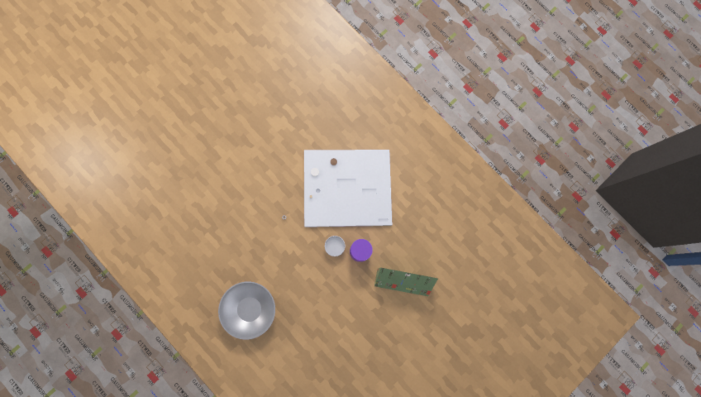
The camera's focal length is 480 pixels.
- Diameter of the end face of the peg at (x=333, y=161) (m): 0.018 m
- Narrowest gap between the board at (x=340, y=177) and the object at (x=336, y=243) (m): 0.025 m
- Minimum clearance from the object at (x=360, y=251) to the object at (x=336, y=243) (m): 0.013 m
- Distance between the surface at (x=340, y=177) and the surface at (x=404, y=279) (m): 0.300 m
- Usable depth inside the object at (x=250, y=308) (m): 0.033 m
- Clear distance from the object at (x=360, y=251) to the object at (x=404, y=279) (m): 0.035 m
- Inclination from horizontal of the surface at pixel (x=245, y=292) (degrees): 34°
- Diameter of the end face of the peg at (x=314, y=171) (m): 0.021 m
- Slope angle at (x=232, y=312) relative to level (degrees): 31°
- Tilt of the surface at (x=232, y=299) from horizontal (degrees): 36°
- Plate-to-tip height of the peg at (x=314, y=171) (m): 0.006 m
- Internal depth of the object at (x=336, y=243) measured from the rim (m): 0.016 m
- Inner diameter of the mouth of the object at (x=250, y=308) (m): 0.128 m
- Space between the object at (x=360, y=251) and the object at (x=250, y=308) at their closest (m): 0.211 m
